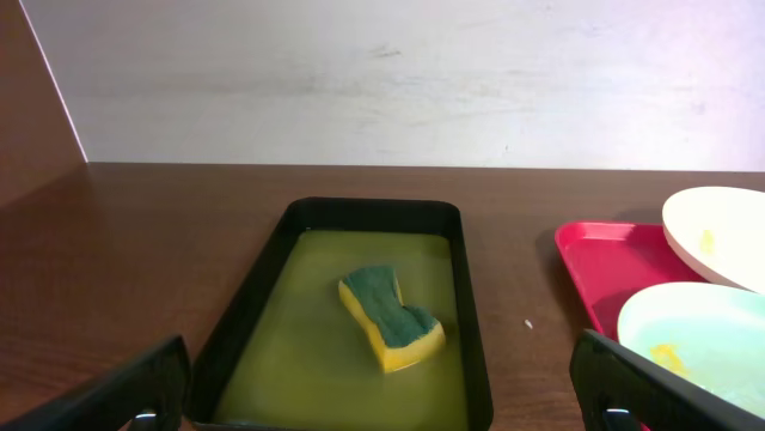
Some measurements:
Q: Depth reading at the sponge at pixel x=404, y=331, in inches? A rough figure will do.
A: roughly 12 in
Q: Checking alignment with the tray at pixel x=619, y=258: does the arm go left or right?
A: right
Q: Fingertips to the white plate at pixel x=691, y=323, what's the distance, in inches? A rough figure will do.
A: roughly 14 in
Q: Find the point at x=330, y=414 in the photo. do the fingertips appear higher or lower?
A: higher
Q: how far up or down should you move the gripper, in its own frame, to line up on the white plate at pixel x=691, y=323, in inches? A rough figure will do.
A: 6 in down
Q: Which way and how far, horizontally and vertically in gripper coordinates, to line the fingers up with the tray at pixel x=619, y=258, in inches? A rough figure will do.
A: 10 in right, 6 in down
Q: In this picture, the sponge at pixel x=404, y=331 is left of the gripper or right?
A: right
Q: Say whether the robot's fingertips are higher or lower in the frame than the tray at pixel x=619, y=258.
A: lower
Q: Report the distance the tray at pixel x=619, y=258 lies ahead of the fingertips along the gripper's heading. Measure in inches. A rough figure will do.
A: roughly 11 in
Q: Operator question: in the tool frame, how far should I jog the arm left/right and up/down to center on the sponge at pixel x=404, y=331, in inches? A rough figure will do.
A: 1 in right, 5 in down
